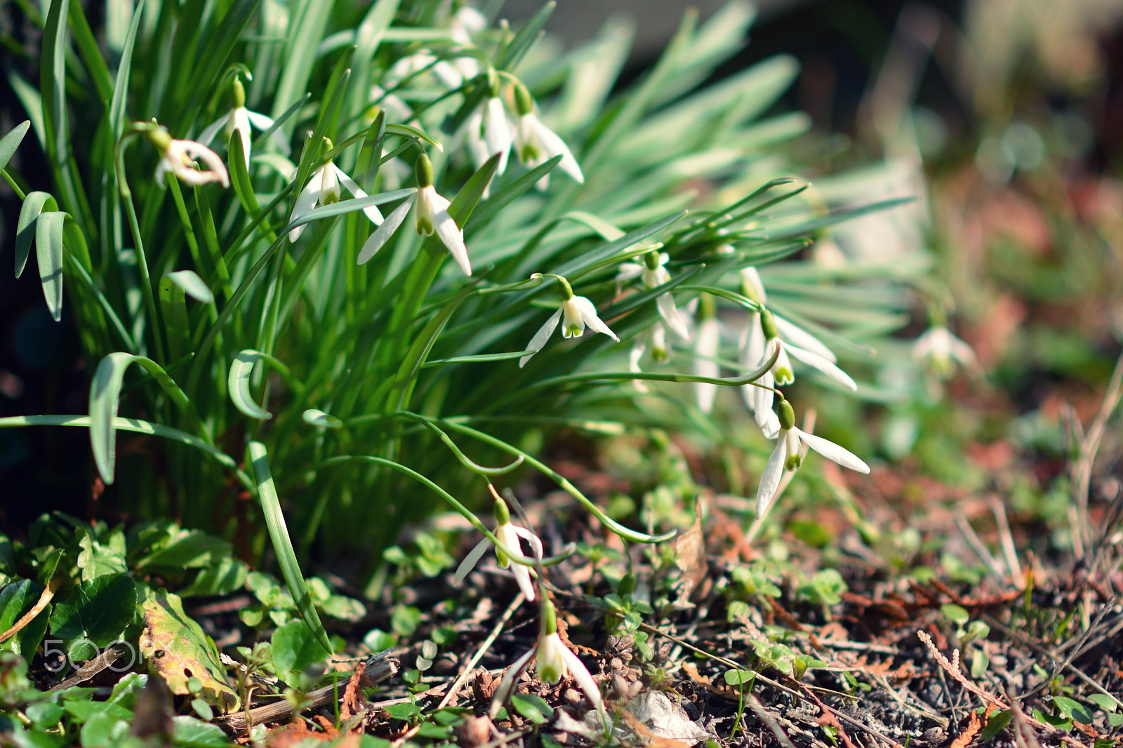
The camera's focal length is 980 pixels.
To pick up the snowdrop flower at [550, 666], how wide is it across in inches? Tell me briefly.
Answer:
Somewhere near 1.4 inches.
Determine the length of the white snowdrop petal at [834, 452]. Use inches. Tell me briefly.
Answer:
About 0.9 inches, I think.
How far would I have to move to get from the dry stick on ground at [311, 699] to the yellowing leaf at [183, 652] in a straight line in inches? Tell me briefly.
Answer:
~1.6 inches
